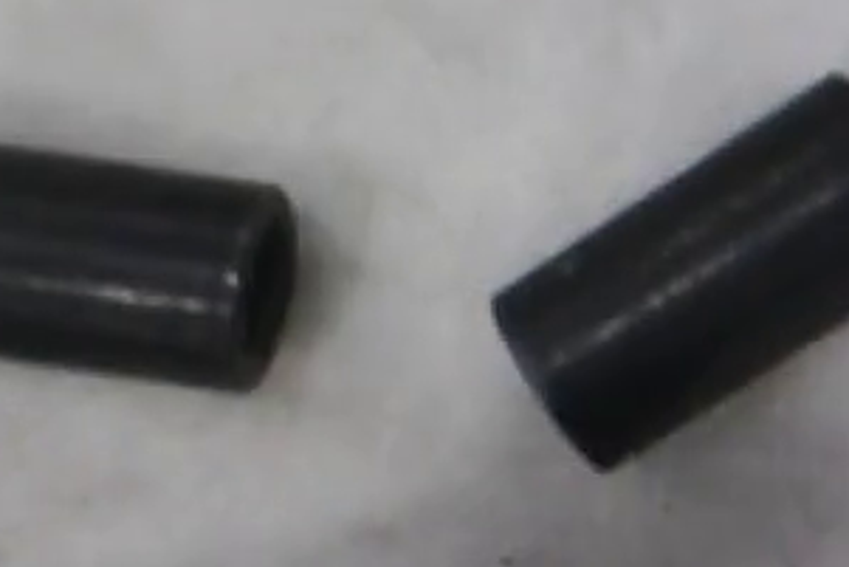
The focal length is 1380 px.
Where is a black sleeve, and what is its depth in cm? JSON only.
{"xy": [731, 272], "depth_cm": 10.7}
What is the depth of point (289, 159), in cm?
12.2
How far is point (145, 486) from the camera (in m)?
0.126
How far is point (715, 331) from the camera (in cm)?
10.8
